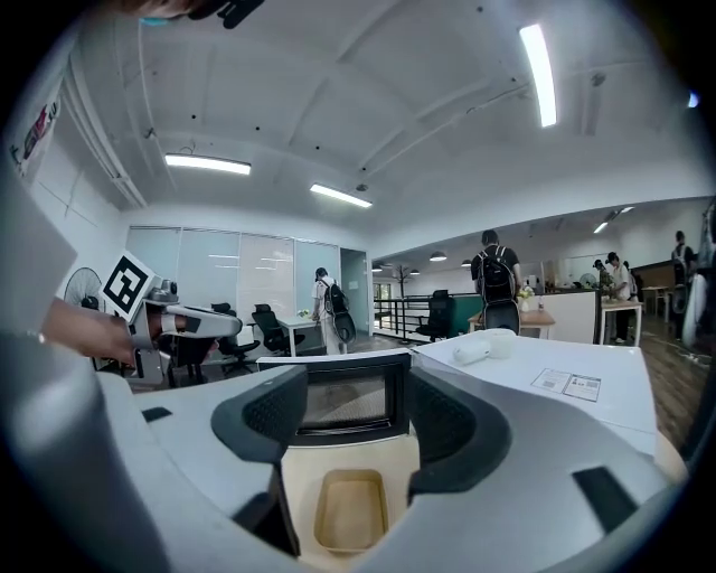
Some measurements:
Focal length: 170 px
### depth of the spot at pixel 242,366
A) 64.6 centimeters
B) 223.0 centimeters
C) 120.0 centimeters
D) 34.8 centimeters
B

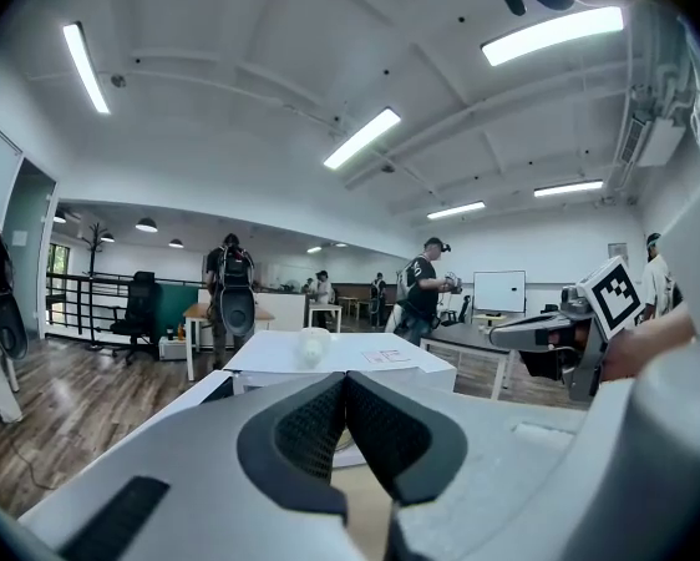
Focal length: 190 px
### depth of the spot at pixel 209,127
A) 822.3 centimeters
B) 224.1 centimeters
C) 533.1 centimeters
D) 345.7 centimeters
B

